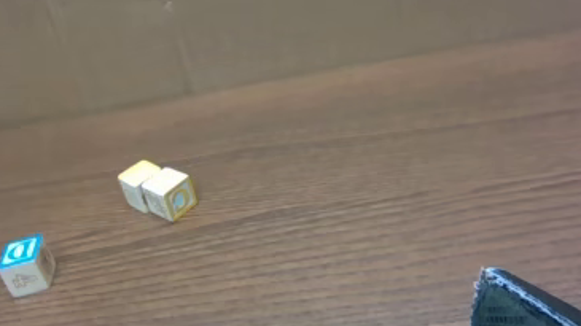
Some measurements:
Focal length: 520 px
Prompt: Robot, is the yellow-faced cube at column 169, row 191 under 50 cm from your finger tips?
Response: yep

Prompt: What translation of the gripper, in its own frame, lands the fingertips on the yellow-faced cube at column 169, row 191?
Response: left by 4.2 cm; down by 16.1 cm; forward by 27.6 cm

